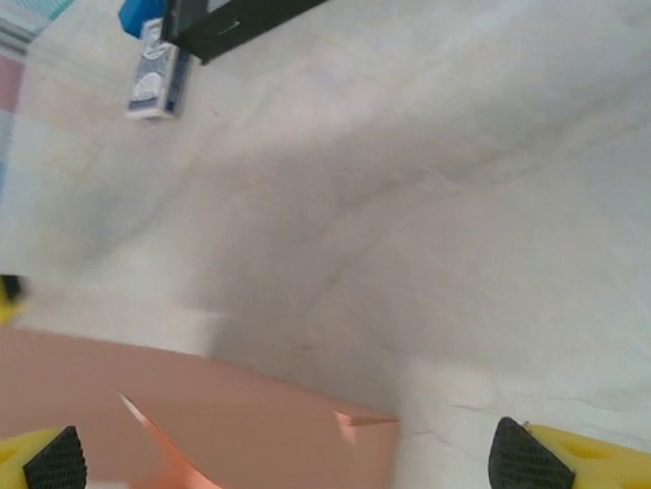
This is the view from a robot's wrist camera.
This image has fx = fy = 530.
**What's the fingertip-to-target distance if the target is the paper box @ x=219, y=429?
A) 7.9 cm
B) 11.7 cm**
A) 7.9 cm

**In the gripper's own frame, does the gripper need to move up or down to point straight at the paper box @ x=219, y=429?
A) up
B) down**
B) down

